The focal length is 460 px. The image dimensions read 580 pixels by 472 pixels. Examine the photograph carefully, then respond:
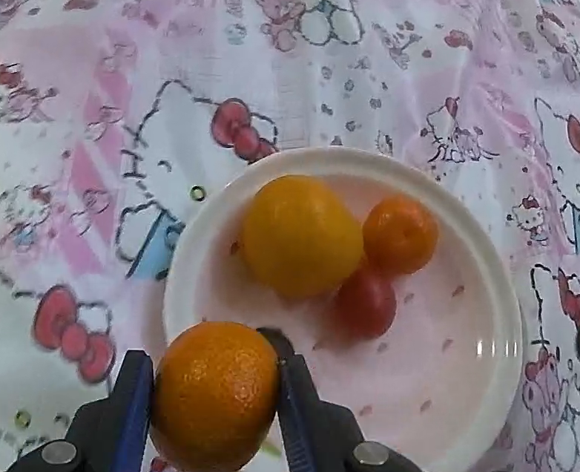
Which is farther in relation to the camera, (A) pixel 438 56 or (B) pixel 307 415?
(A) pixel 438 56

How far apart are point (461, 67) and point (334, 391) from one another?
0.890ft

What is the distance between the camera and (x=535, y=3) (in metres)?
0.400

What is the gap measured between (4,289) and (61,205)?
54 millimetres

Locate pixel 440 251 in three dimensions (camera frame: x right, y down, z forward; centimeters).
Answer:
(9.3, 0.9, 27.3)

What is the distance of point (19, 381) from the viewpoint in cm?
16.9

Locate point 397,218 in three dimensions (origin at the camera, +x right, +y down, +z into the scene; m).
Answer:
(0.059, -0.010, 0.244)

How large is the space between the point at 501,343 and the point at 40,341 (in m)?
0.243

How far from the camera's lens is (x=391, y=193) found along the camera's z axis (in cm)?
27.3

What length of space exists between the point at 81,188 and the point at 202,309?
90mm

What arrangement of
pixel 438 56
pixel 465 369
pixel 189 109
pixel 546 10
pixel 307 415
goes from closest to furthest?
pixel 307 415 < pixel 465 369 < pixel 189 109 < pixel 438 56 < pixel 546 10

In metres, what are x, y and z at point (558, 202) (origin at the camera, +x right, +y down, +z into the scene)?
(0.213, -0.027, 0.314)

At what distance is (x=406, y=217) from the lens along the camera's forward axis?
0.245 meters

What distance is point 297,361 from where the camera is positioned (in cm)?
11.4

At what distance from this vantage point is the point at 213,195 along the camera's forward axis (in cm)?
23.4

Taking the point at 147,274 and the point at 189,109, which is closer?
the point at 147,274

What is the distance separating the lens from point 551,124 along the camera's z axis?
0.342m

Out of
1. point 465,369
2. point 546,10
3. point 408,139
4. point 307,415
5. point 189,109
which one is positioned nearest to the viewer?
point 307,415

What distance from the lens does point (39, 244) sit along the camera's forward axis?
0.645 feet

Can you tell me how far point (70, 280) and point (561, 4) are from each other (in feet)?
2.047

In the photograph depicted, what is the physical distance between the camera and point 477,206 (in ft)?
0.983

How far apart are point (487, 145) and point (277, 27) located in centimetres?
18.4

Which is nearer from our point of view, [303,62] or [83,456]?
[83,456]
